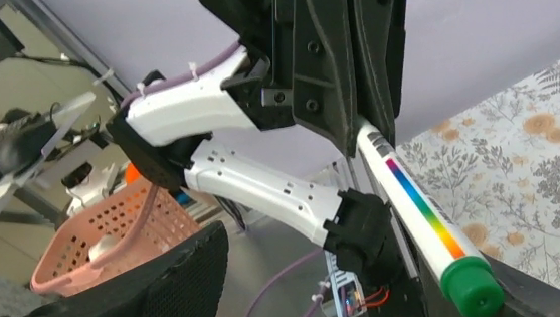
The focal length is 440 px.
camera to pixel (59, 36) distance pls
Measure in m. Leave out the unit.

0.695

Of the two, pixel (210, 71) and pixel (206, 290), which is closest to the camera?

pixel (206, 290)

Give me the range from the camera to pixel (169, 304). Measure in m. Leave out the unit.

0.093

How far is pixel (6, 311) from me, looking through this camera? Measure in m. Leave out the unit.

2.020

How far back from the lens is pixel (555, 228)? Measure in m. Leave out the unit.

0.505

